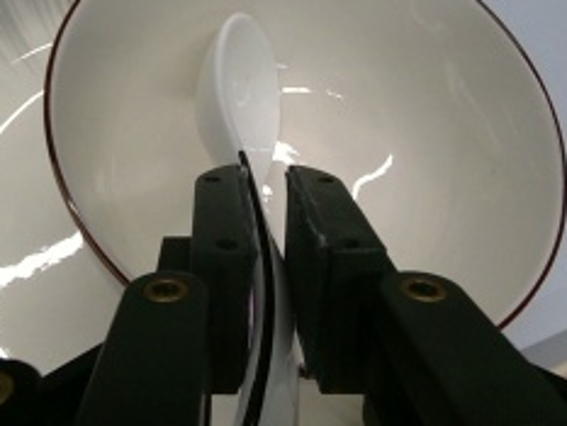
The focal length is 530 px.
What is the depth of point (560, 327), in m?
0.18
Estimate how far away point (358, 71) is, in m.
0.16
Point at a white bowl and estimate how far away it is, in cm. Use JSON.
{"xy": [344, 3], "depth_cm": 14.7}
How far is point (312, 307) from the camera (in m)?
0.09
